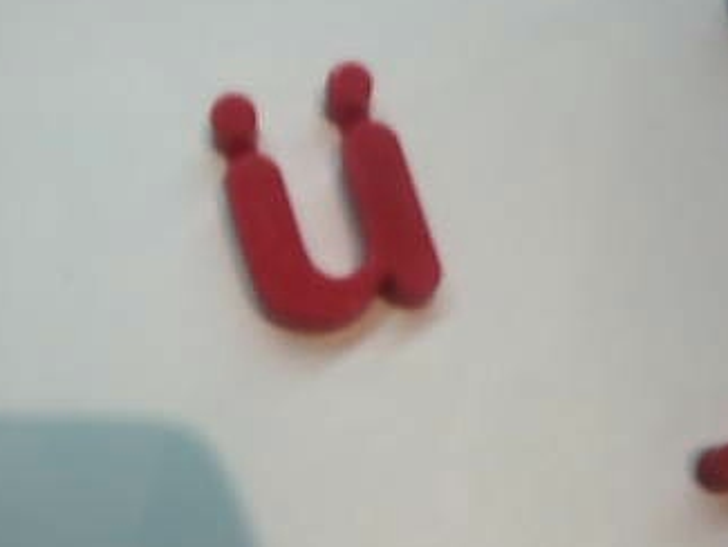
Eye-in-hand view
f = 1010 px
(1) Length of the straight line joining the spot at pixel (272, 216) and the spot at pixel (487, 117)?
[A] 3.0 cm
[B] 5.9 cm
[C] 1.5 cm
Solution: A
(2) Measure the straight-line distance from the spot at pixel (603, 411) to the spot at pixel (274, 99).
[A] 2.5 cm
[B] 5.3 cm
Solution: B
(3) I want to know how far the spot at pixel (603, 411) is from the camera.
[A] 11.8 cm
[B] 3.2 cm
[C] 6.2 cm
[D] 1.7 cm
Solution: A
(4) If I drew a straight line from the spot at pixel (527, 462) to the spot at pixel (431, 433), how long would it be?
Solution: 1.1 cm.
(5) For this image, determine the depth of the spot at pixel (431, 433).
[A] 92.4 cm
[B] 46.1 cm
[C] 11.5 cm
[D] 23.0 cm
Solution: C
(6) Quick one: depth of the spot at pixel (274, 99)?
[A] 4.3 cm
[B] 7.3 cm
[C] 2.5 cm
[D] 12.3 cm
Solution: D
